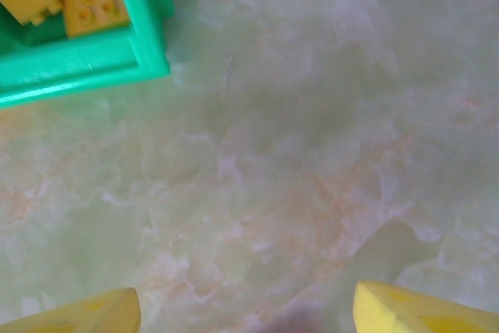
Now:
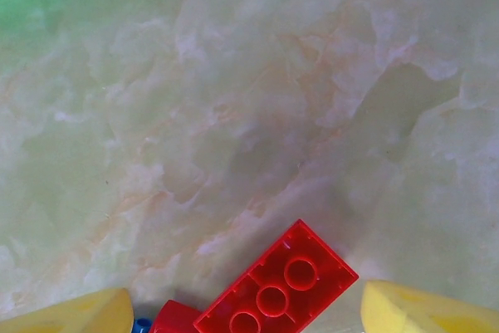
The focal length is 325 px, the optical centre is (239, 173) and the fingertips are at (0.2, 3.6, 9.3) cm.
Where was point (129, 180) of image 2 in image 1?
[158, 266]
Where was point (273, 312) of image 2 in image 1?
out of view
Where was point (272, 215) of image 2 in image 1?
[274, 323]
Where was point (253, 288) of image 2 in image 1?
out of view
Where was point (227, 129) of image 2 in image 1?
[248, 243]
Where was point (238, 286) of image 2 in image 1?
out of view
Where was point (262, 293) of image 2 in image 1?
out of view
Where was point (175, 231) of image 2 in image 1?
[190, 318]
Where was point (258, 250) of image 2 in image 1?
out of view
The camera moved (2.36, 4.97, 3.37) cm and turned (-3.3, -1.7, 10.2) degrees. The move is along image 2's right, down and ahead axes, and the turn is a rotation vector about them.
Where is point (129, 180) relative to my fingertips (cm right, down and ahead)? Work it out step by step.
In image 1: (158, 266)
Lens distortion: small
Corrected for the turn = (158, 266) rotated by (3.3, 1.7, -10.2) degrees = (185, 257)
Shift in y = 257 - 180 = 77 px
Pixels from centre = 257 - 173 = 84 px
Depth = (focal length · move down - pixels from centre · move ahead) / shift = (325 · 4.97 - 84 · 3.37) / 77 = (1615.25 - 283.08) / 77 = 1332.17 / 77 = 17.3 cm
Right of the camera = (x - centre x) · depth / focal length = (129 - 239) · 17.3 / 325 = -5.9 cm
Down from the camera = (y - centre y) · depth / focal length = (180 - 173) · 17.3 / 325 = 0.4 cm
Offset = (right, down, depth) - fingertips = (-5.9, 0.4, 17.3) - (0.2, 3.6, 9.3) = (-6.1, -3.2, 8.0) cm
Between the fingers? no
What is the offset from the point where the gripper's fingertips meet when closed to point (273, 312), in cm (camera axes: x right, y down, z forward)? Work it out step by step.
In image 1: out of view, so can't triangulate
Estimated depth ≈ 13.1 cm
Right of the camera = (x - centre x) · depth / focal length = (273 - 239) · 13.1 / 325 = 1.4 cm
Down from the camera = (y - centre y) · depth / focal length = (312 - 173) · 13.1 / 325 = 5.6 cm
Offset = (right, down, depth) - fingertips = (1.4, 5.6, 13.1) - (0.2, 3.6, 9.3) = (1.2, 2.0, 3.8) cm
Between the fingers? no
